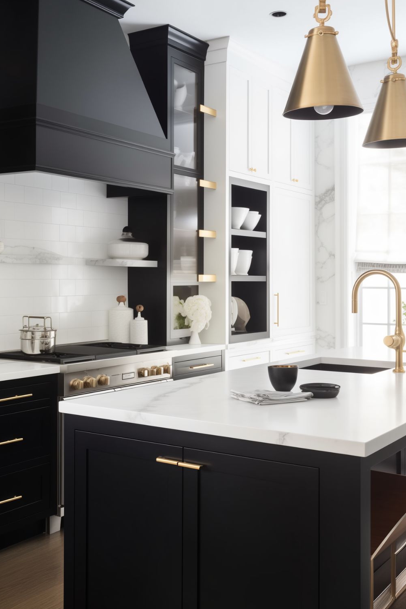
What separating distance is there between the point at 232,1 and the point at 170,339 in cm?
228

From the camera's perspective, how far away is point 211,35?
4.79 metres

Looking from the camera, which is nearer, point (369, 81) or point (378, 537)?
point (378, 537)

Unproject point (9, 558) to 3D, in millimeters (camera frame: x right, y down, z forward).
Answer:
(-957, 1258, 3319)

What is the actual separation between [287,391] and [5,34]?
106 inches

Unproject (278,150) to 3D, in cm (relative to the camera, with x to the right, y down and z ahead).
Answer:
(63, -129, 552)

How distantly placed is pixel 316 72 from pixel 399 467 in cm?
177

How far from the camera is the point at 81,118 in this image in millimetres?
3711

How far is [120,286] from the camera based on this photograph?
4846 millimetres

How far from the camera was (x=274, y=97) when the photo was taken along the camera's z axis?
5474 mm

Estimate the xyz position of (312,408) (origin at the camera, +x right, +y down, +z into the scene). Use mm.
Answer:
(332, 317, 2032)

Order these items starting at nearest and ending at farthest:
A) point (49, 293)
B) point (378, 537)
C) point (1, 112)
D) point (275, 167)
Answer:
1. point (378, 537)
2. point (1, 112)
3. point (49, 293)
4. point (275, 167)

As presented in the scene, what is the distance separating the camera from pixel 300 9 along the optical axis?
14.3 ft

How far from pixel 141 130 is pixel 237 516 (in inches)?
116

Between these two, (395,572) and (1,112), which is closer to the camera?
(395,572)

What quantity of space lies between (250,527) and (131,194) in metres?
3.13

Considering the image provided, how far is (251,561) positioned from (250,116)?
4.03 m

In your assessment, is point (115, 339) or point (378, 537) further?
point (115, 339)

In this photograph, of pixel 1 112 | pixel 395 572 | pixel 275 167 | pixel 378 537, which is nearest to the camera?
pixel 378 537

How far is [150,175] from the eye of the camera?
4304 mm

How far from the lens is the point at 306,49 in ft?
6.57

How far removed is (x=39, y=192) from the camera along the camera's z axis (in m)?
4.16

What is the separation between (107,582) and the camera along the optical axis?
6.69 feet
